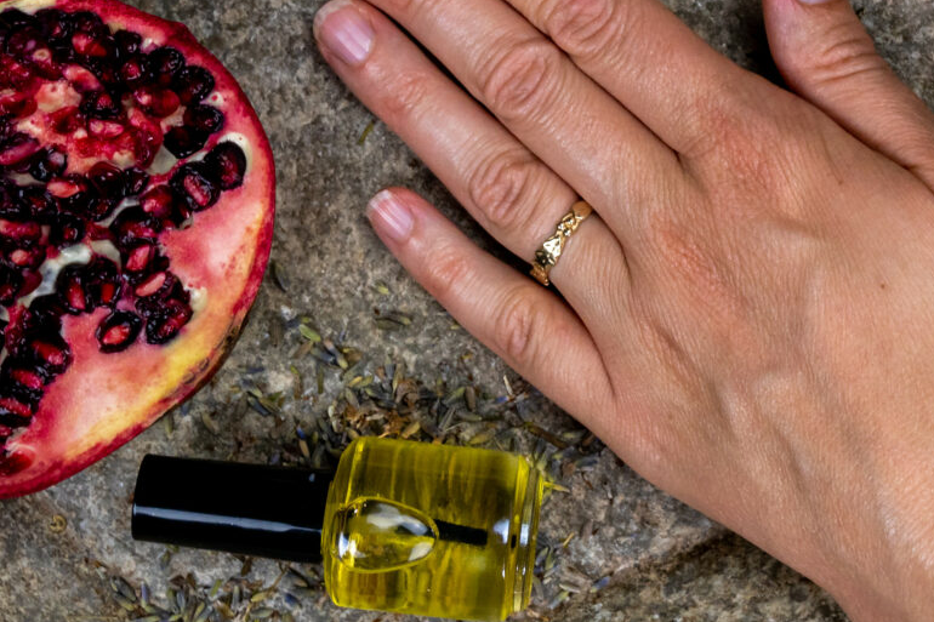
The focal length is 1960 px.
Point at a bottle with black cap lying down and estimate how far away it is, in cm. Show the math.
Pixel: (366, 523)
Opposite edges: (132, 498), (535, 538)
Size in pixels = sqrt((535 - 132)**2 + (538 - 498)**2) = 405 px
True size ~ 7.0 cm
Depth = focal length * true size / size in pixels = 1960 * 7.0 / 405 = 33.9 cm
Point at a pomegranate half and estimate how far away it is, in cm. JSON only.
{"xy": [26, 240], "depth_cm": 33.3}
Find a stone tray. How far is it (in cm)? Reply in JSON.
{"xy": [343, 349], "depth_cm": 36.6}
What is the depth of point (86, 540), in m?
0.364
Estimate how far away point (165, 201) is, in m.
0.340
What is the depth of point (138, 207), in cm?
33.9
